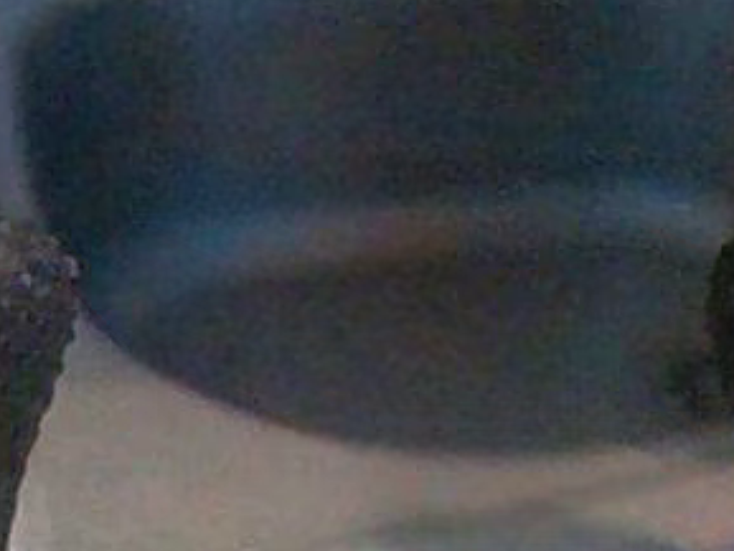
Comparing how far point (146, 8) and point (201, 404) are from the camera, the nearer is point (201, 404).
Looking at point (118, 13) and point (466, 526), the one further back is point (118, 13).
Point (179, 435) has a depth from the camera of 21.0 cm.
